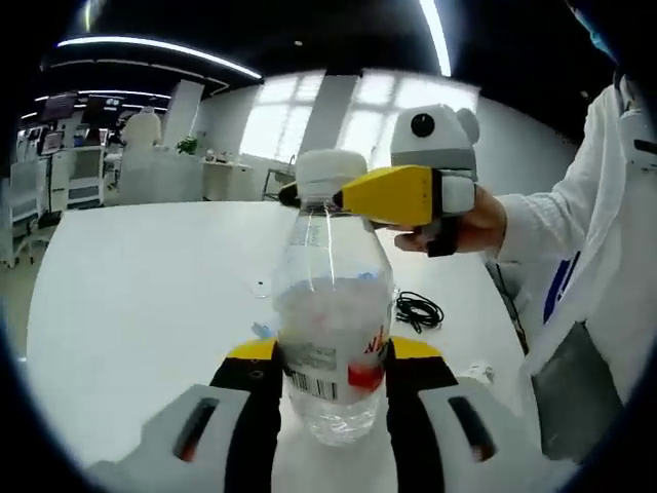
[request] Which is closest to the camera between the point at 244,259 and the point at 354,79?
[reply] point at 244,259
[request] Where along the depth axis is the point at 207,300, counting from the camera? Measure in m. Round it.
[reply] 0.3
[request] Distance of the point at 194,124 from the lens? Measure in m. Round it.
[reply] 4.8
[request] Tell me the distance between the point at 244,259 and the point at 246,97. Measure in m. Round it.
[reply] 5.1
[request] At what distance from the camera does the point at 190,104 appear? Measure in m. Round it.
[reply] 3.7
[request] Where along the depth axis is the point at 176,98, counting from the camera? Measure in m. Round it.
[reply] 3.3
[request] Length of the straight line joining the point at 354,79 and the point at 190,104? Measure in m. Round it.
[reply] 4.3
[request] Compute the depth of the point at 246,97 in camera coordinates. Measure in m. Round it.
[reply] 3.8
